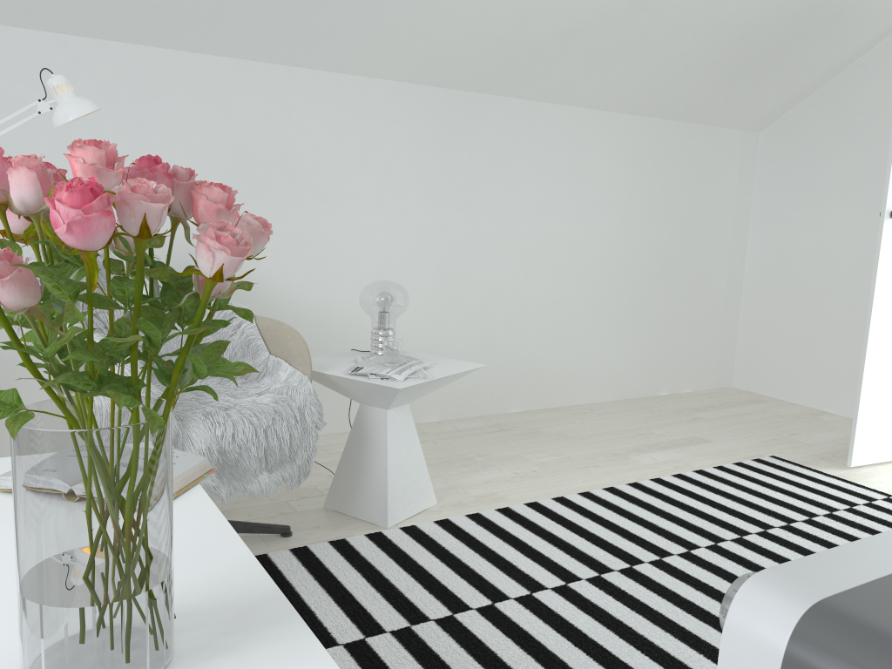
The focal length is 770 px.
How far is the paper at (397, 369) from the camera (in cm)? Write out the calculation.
Edges: (347, 372), (428, 374)
Physical span ~ 27.3 cm
Apparent span = sqrt((428 - 347)**2 + (374 - 372)**2) = 81 px
Distance = focal length * physical span / apparent span = 770 * 27.3 / 81 = 259.5 cm
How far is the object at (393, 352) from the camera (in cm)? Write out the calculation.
Edges: (393, 337), (392, 364)
Physical span ~ 9.3 cm
Apparent span = sqrt((393 - 392)**2 + (364 - 337)**2) = 27 px
Distance = focal length * physical span / apparent span = 770 * 9.3 / 27 = 265.2 cm
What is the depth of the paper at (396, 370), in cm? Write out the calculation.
Edges: (350, 367), (430, 366)
Physical span ~ 27.3 cm
Apparent span = sqrt((430 - 350)**2 + (367 - 366)**2) = 80 px
Distance = focal length * physical span / apparent span = 770 * 27.3 / 80 = 262.8 cm
